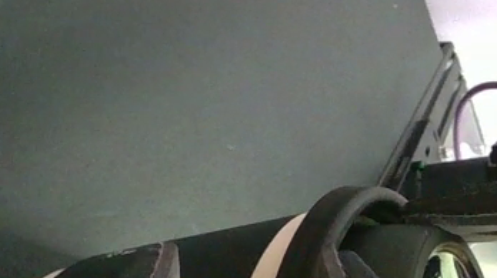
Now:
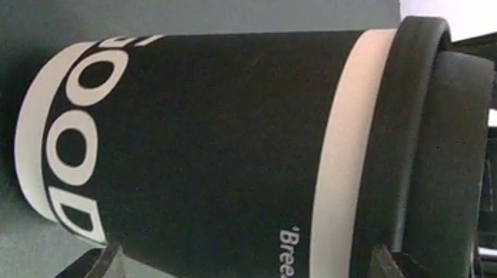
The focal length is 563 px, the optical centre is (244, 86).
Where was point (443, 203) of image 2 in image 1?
on the gripper
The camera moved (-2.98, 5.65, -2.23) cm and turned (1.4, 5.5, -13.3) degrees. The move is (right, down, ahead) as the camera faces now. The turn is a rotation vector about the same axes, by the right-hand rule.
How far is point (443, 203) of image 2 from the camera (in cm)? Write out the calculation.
Same point in image 1: it moves with the camera, so can't triangulate
Depth ≈ 10.7 cm
